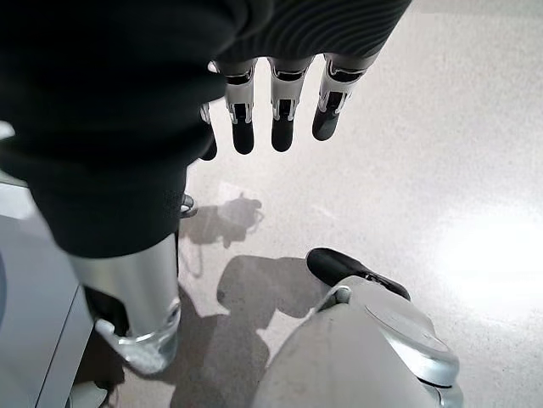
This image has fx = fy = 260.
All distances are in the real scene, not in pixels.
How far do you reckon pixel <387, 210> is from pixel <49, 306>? approximately 68.3 cm
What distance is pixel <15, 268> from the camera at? approximately 42.3 cm
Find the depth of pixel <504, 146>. approximately 48.0 cm
